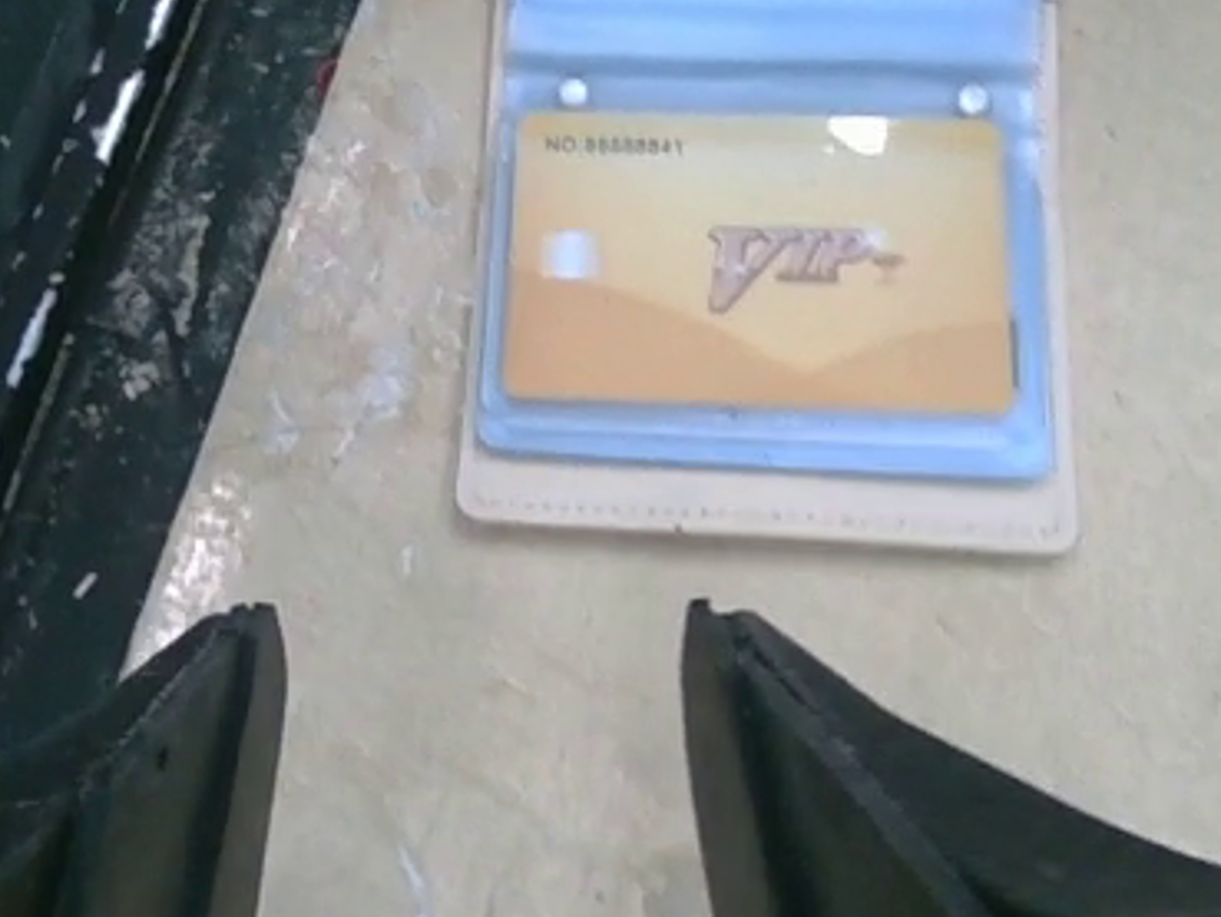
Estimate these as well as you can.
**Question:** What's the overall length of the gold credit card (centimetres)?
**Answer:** Roughly 8.6cm at its longest.

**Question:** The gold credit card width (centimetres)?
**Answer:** Maybe 5.3cm.

